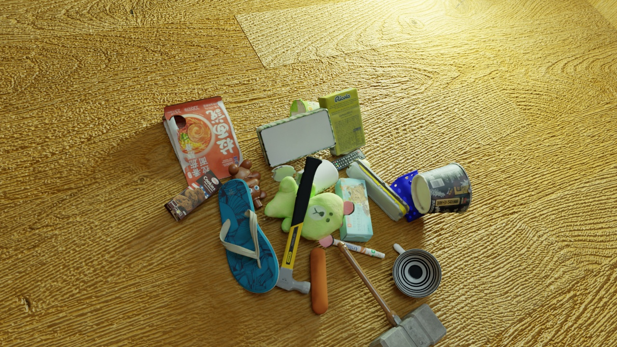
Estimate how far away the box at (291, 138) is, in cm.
121.9
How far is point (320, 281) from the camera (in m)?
1.051
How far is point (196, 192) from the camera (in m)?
1.077
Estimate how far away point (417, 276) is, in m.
1.102
